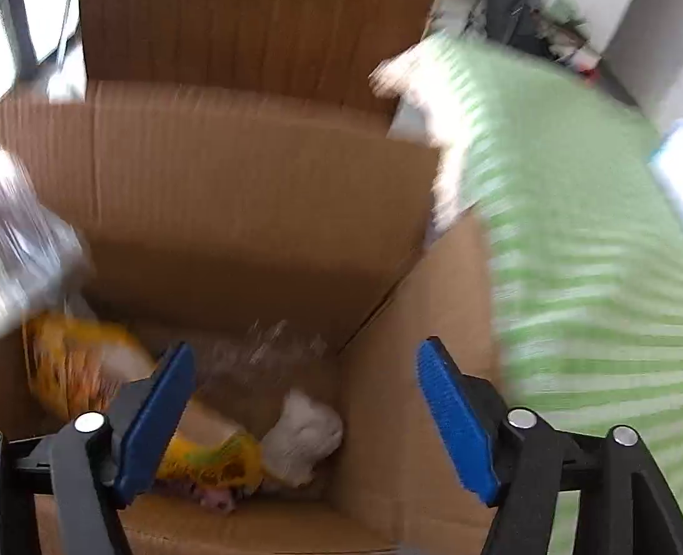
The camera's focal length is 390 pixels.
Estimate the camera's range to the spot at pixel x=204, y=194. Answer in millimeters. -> 183 millimeters
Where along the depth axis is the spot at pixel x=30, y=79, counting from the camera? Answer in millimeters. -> 1097 millimeters
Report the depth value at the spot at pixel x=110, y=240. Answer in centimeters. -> 19.5 centimeters
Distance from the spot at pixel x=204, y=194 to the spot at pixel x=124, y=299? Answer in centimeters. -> 14.0 centimeters
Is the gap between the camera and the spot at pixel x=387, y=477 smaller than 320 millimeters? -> yes
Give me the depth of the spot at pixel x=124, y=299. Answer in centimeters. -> 26.4 centimeters
